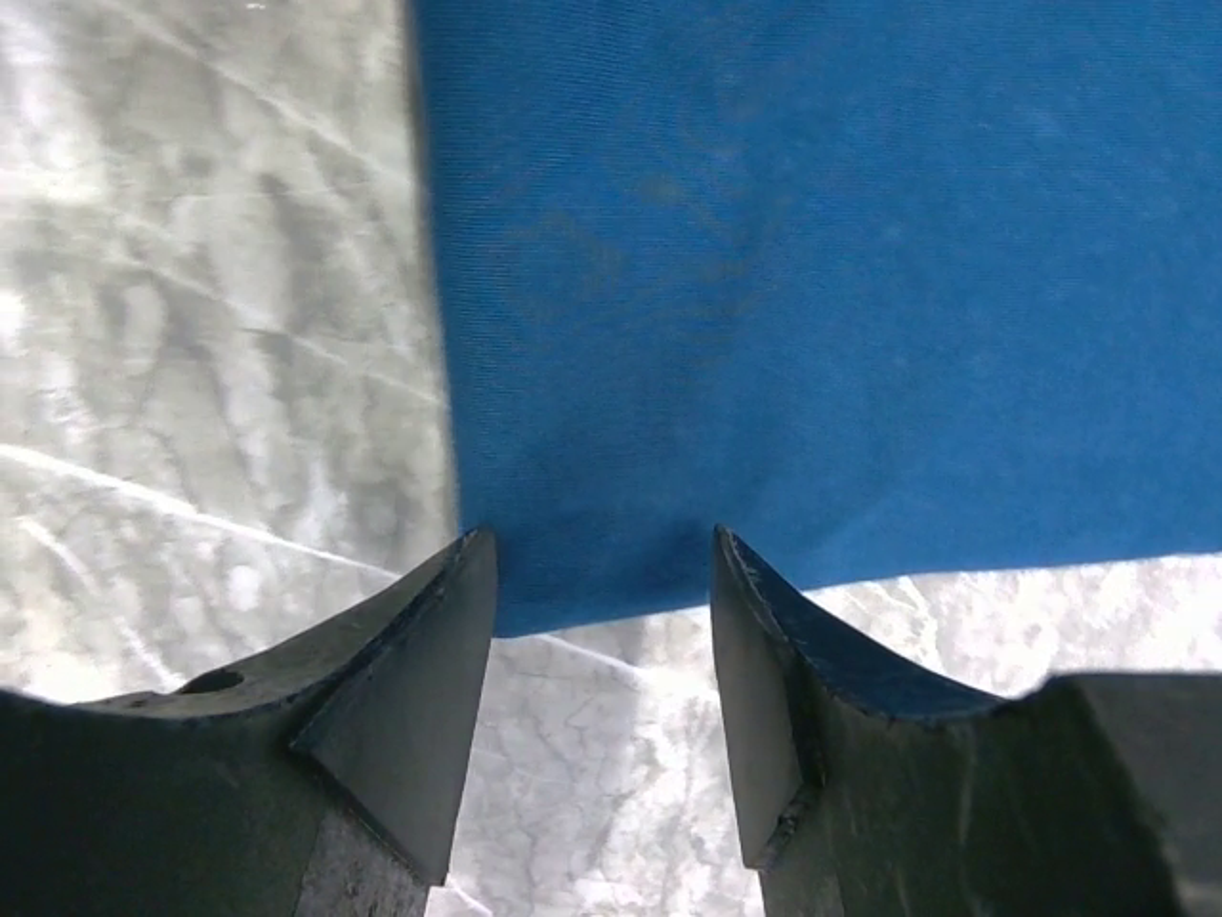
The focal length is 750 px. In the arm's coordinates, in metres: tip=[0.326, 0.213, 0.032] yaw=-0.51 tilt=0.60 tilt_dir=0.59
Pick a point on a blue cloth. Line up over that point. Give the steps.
Blue cloth: at (846, 281)
Spot straight below the gripper: (579, 513)
Offset right in the picture ≈ 0.060 m
Offset up in the picture ≈ 0.048 m
Picture right, in the arm's axes = (cos(yaw), sin(yaw)) = (cos(-0.51), sin(-0.51)) = (0.873, -0.488)
Picture up, in the arm's axes = (-sin(yaw), cos(yaw)) = (0.488, 0.873)
Move = offset right · picture right + offset up · picture up = 0.060 · (0.873, -0.488) + 0.048 · (0.488, 0.873) = (0.076, 0.013) m
Goal = tip + move = (0.326, 0.213) + (0.076, 0.013) = (0.402, 0.226) m
Length of the move = √(0.076² + 0.013²) = 0.077 m
Lined up before moving (within 0.02 m)? 0.077 ≥ 0.02, so no
